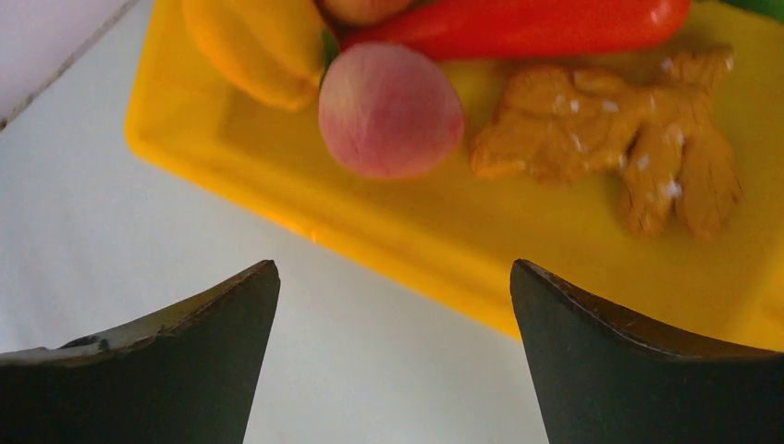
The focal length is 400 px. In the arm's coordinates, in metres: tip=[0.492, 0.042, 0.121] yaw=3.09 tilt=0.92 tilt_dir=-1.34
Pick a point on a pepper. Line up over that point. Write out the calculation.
Pepper: at (453, 28)
Spot straight below the gripper: (449, 250)
Offset right in the picture ≈ 0.009 m
Offset up in the picture ≈ 0.118 m
Picture right, in the arm's axes = (cos(yaw), sin(yaw)) = (cos(3.09), sin(3.09)) = (-0.999, 0.052)
Picture up, in the arm's axes = (-sin(yaw), cos(yaw)) = (-0.052, -0.999)
Move = offset right · picture right + offset up · picture up = 0.009 · (-0.999, 0.052) + 0.118 · (-0.052, -0.999) = (-0.015, -0.117) m
Goal = tip + move = (0.492, 0.042) + (-0.015, -0.117) = (0.477, -0.075) m
Length of the move = √((-0.015)² + (-0.117)²) = 0.118 m
Lined up to begin with (within 0.02 m)? 0.118 ≥ 0.02, so no
